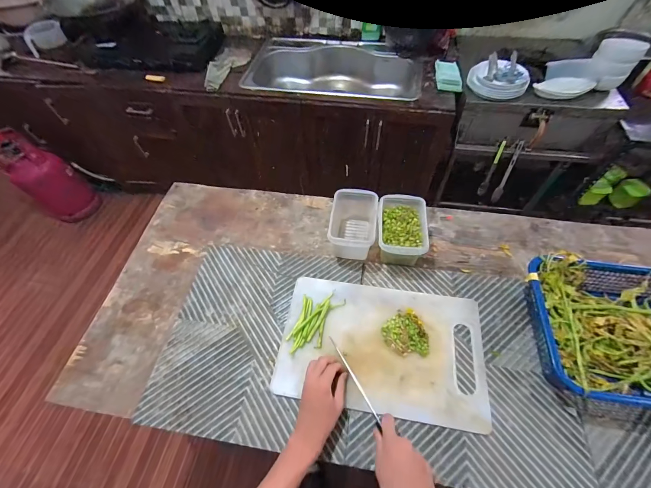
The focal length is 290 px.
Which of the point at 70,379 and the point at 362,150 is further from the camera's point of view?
the point at 362,150

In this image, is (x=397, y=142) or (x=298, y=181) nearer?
(x=397, y=142)

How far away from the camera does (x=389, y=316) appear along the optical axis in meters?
0.619

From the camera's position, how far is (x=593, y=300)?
23.81 inches

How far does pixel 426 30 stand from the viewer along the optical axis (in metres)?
1.404

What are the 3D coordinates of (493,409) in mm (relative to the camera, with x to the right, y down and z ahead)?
(299, 294, 521)

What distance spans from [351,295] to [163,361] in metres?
0.413

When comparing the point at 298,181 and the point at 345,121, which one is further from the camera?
the point at 298,181

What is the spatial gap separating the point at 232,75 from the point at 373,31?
0.757m

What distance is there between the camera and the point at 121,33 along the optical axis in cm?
165.0

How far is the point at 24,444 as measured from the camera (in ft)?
4.280

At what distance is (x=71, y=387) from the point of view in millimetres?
572

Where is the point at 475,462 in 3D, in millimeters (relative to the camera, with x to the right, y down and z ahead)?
(248, 361, 483)

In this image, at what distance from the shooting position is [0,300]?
5.603 feet

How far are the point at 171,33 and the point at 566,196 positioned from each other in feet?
7.198

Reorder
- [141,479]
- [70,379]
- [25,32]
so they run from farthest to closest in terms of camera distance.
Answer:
[25,32]
[141,479]
[70,379]

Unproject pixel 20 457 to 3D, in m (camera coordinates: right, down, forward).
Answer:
(-1.330, 0.931, 1.278)

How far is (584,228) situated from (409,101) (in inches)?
32.58

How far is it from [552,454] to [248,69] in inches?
68.10

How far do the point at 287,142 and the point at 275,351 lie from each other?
1.130m

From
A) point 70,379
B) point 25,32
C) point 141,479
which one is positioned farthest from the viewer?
point 25,32

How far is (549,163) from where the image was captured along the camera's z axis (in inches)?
51.48

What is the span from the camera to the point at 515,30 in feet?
4.972
